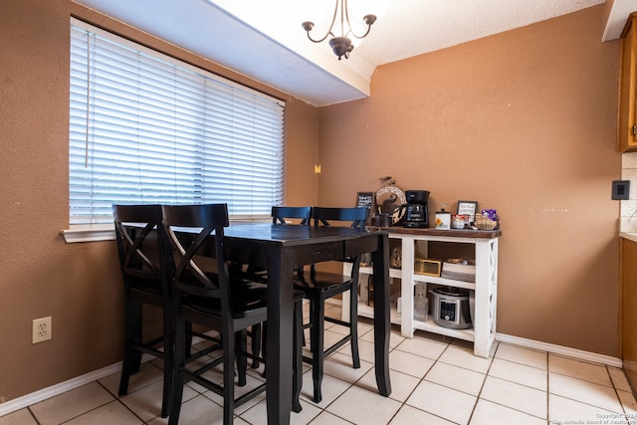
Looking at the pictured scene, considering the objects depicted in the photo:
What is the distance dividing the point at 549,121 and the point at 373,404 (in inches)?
87.5

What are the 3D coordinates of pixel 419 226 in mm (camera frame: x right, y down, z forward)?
(831, 115, 2666)

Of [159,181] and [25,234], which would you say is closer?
[25,234]

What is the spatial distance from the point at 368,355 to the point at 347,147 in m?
2.00

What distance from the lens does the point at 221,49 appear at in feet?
7.55

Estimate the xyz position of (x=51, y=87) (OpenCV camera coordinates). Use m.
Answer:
(-1.41, -0.66, 1.71)

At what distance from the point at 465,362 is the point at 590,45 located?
2278mm

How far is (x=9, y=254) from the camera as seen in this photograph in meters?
1.59

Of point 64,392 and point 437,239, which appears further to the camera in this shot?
point 437,239

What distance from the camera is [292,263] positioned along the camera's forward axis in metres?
1.19

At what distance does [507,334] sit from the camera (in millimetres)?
2480

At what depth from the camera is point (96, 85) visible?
191 centimetres

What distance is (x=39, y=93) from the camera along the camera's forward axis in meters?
1.67

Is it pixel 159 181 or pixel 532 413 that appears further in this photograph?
pixel 159 181

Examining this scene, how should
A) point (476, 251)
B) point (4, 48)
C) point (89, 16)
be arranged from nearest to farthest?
1. point (4, 48)
2. point (89, 16)
3. point (476, 251)

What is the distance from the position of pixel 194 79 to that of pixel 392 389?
8.10 feet

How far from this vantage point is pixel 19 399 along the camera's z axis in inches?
63.4

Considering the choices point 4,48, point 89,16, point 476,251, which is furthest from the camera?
point 476,251

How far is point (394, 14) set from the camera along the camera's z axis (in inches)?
89.3

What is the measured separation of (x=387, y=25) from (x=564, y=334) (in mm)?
2557

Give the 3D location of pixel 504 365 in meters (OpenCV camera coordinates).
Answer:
(1.20, 0.99, 2.10)

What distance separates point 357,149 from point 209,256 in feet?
7.29

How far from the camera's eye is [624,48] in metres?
2.03
